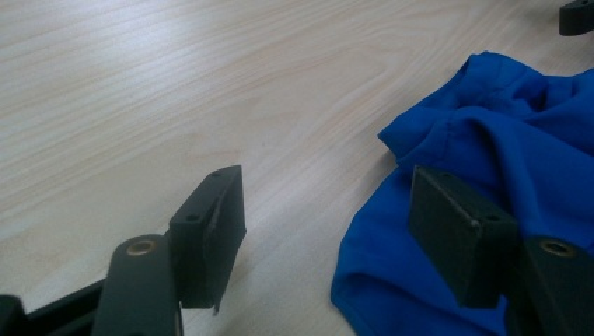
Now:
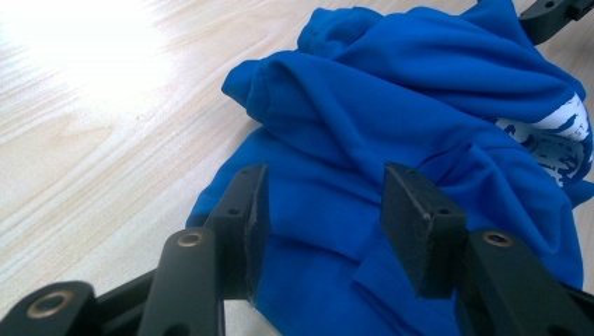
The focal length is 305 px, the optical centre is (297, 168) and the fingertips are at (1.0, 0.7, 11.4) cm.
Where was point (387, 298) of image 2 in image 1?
out of view
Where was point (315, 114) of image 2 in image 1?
[497, 176]
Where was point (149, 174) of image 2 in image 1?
[278, 210]
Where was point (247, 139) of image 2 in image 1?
[382, 184]
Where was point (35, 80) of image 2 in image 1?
[162, 92]
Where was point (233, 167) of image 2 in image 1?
[369, 215]
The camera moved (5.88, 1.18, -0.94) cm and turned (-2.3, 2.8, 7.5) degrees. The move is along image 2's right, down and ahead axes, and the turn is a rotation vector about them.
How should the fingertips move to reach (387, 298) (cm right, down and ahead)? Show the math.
Match in image 1: out of view, so can't triangulate
Estimated depth: about 10.1 cm
Right of the camera = (x - centre x) * depth / focal length = (387 - 297) * 10.1 / 305 = 3.0 cm
Down from the camera = (y - centre y) * depth / focal length = (298 - 168) * 10.1 / 305 = 4.3 cm
Offset = (right, down, depth) - fingertips = (3.0, 4.3, 10.1) - (1.0, 0.7, 11.4) = (2.0, 3.6, -1.3) cm
Between the fingers? no
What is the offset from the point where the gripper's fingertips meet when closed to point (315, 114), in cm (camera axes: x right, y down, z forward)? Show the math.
Match in image 1: (497, 176)
Lens distortion: small
Without the rotation = (497, 176) rotated by (2.3, -2.8, -7.5) degrees = (475, 139)
Shift in x = 475 - 315 = 160 px
Pixels from centre = 475 - 297 = 178 px
Depth = (focal length * move right - pixels from centre * move ahead) / shift = (305 * 5.88 - 178 * (-0.94)) / 160 = (1793.4 - (-167.32)) / 160 = 1960.72 / 160 = 12.3 cm
Right of the camera = (x - centre x) * depth / focal length = (315 - 297) * 12.3 / 305 = 0.7 cm
Down from the camera = (y - centre y) * depth / focal length = (114 - 168) * 12.3 / 305 = -2.2 cm
Offset = (right, down, depth) - fingertips = (0.7, -2.2, 12.3) - (1.0, 0.7, 11.4) = (-0.3, -2.9, 0.9) cm
Between the fingers? no
